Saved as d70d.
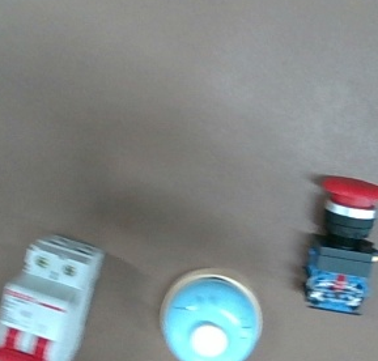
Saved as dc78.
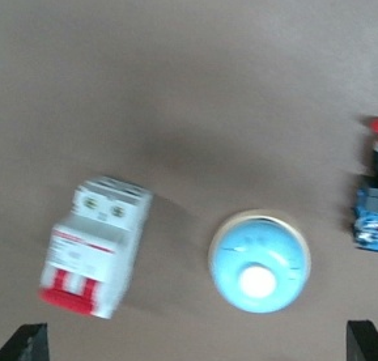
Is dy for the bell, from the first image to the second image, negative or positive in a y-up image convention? positive
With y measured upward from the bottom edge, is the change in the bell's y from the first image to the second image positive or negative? positive
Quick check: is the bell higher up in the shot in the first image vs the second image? no
